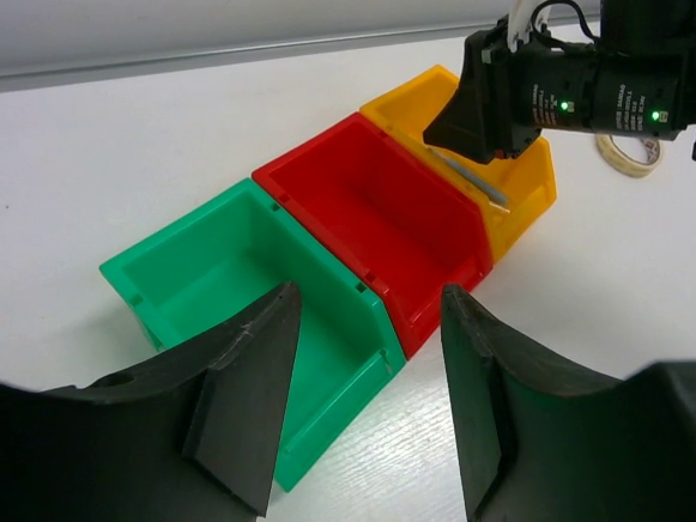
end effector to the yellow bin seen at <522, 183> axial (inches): 10.3
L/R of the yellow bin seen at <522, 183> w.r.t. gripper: right
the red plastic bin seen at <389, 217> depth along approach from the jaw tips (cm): 21.8
